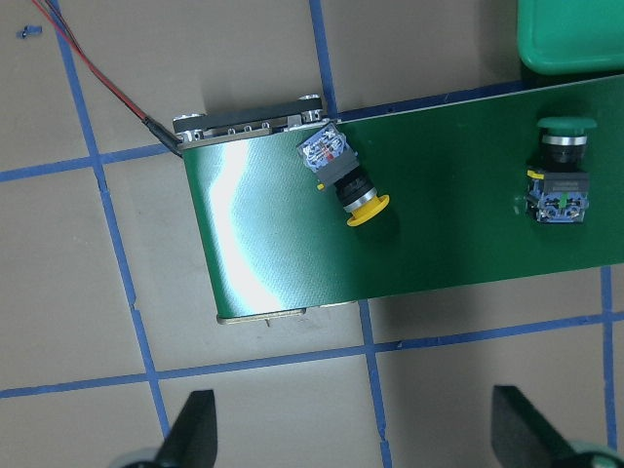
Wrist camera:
For the spot at pixel (598, 24) and the spot at pixel (62, 338), which is farther from the camera? Use a full sentence. Answer: Of the spot at pixel (598, 24) and the spot at pixel (62, 338), the one with the larger depth is the spot at pixel (62, 338).
When you look at this picture and think about how far things are from the camera, which would you say is nearer, the spot at pixel (579, 227) or the spot at pixel (26, 264)? Use a full sentence. Answer: For the spot at pixel (579, 227) versus the spot at pixel (26, 264), closer to the camera is the spot at pixel (579, 227).
Depth reading at the spot at pixel (243, 401)? (Unit: m) Use a full sentence. Answer: The camera sees the spot at pixel (243, 401) at a depth of 0.497 metres.
The spot at pixel (549, 92) — depth? (Unit: m) Use a full sentence. Answer: The distance from the camera to the spot at pixel (549, 92) is 0.345 metres.
